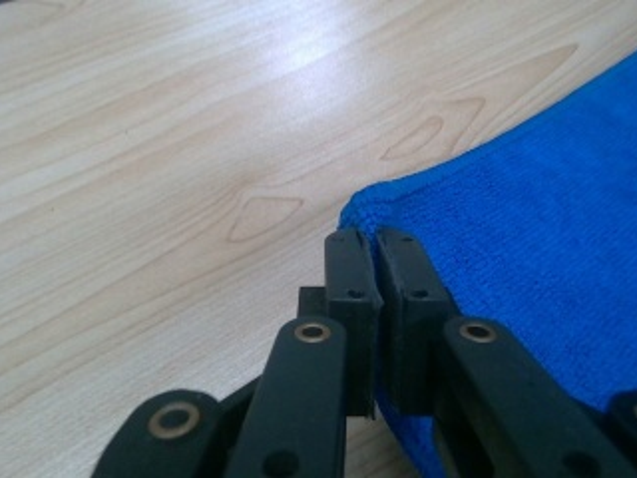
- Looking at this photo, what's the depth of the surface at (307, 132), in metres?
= 0.180
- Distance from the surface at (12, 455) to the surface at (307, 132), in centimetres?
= 14.3
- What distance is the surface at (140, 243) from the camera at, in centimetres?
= 15.0
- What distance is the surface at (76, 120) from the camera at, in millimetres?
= 179
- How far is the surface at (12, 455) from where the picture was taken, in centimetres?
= 11.5
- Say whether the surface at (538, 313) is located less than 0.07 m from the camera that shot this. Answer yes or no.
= no
